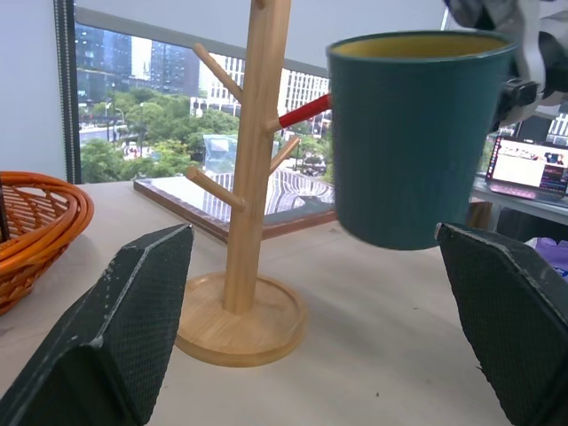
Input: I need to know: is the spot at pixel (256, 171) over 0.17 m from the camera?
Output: yes
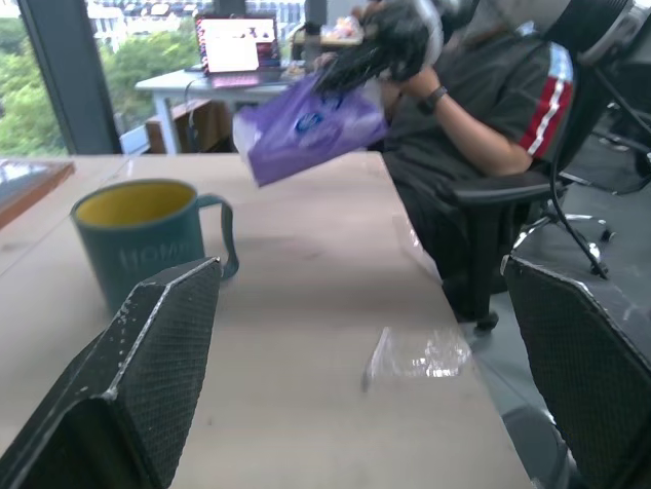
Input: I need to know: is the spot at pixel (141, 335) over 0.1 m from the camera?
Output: no
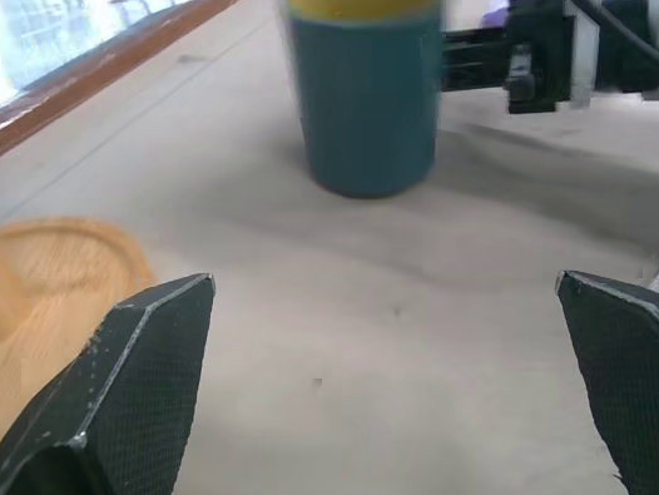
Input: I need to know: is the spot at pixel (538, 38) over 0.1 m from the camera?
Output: yes
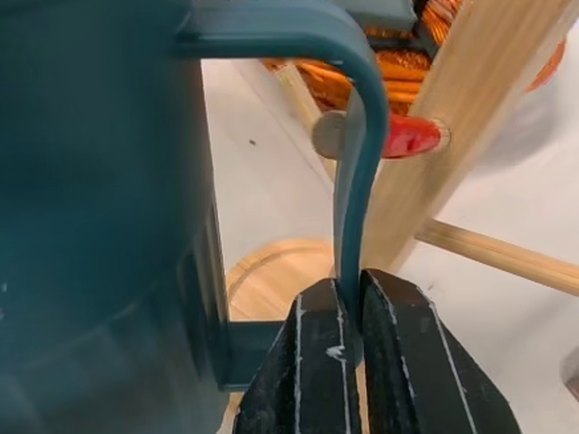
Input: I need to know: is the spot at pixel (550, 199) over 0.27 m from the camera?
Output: yes
